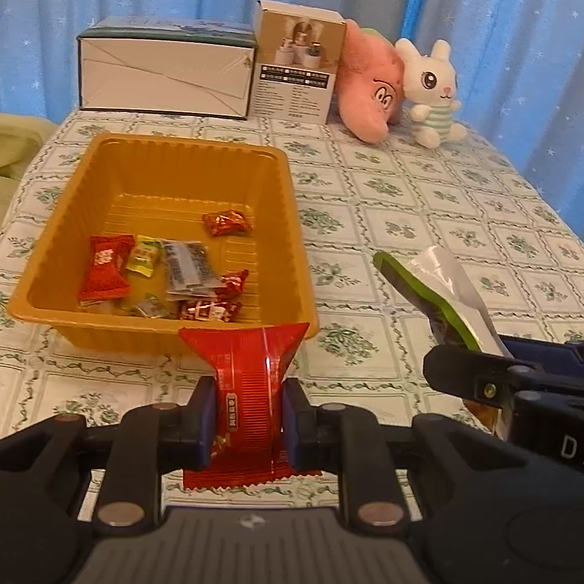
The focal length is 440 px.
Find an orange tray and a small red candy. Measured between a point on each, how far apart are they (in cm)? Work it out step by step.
Orange tray: pixel (142, 186), depth ≈ 48.9 cm
Small red candy: pixel (228, 220), depth ≈ 45.7 cm
Gap in the image plane ≈ 11.0 cm
Depth gap = 48.9 − 45.7 = 3.2 cm
Total distance = √(gap in the image plane² + depth gap²) = √(11.0² + 3.2²) = 11.5 cm
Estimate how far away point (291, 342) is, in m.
0.155
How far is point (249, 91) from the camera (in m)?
0.653
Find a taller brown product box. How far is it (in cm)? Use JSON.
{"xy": [297, 38], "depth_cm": 61.5}
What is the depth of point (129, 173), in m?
0.480
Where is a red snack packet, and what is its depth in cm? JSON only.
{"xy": [251, 360], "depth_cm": 15.0}
